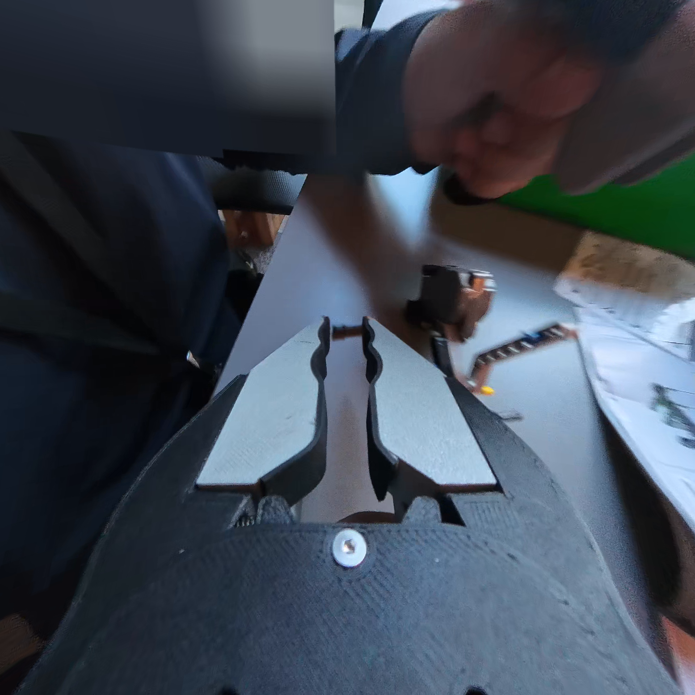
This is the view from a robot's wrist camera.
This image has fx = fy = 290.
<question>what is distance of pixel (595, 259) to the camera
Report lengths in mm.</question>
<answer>Roughly 257 mm.</answer>
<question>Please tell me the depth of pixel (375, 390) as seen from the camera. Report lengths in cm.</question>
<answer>Roughly 9.1 cm.</answer>
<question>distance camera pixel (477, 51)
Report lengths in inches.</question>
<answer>Roughly 5.1 in.</answer>
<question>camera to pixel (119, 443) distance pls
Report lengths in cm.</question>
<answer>Roughly 17.6 cm.</answer>
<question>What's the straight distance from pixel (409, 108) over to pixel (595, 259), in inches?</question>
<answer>Roughly 8.2 in.</answer>
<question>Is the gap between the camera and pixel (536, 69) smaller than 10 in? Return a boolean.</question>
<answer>True</answer>
